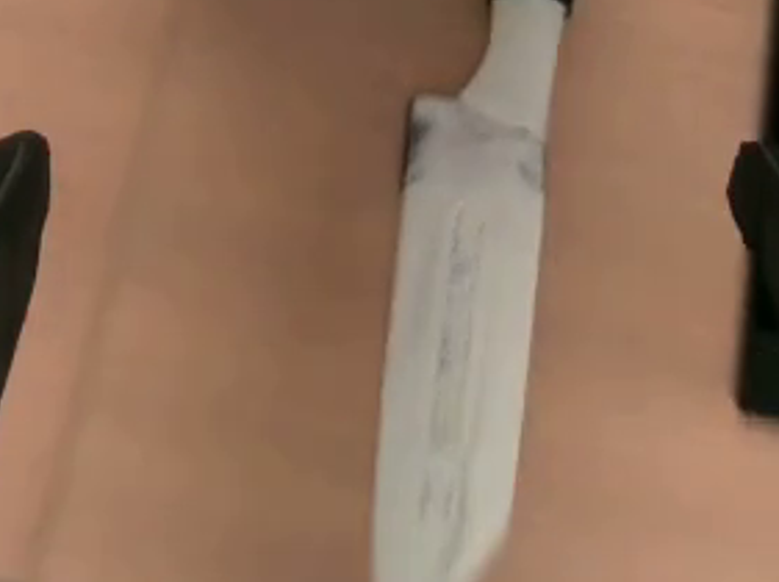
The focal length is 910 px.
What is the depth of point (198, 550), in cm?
25.7
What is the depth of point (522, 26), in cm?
28.3
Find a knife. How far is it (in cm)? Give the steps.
Position in the image: (475, 170)
Edges: (404, 208), (541, 225)
Span in pixels = √((541 - 404)² + (225 - 208)²) = 138 px
True span ≈ 4.1 cm
Depth = focal length × true span / span in pixels = 910 × 4.1 / 138 = 27.0 cm
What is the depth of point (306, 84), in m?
0.298
